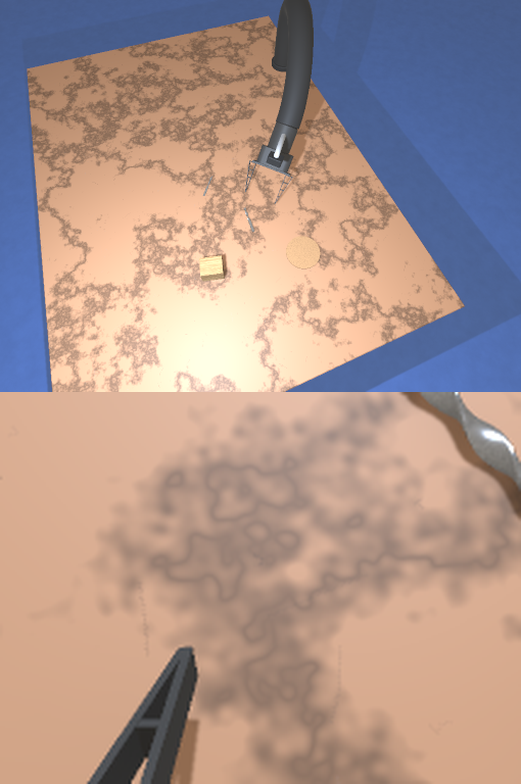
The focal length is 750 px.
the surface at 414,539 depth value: 180 millimeters
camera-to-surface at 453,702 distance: 168 millimeters
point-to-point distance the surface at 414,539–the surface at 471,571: 16 millimeters
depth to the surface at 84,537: 184 millimeters
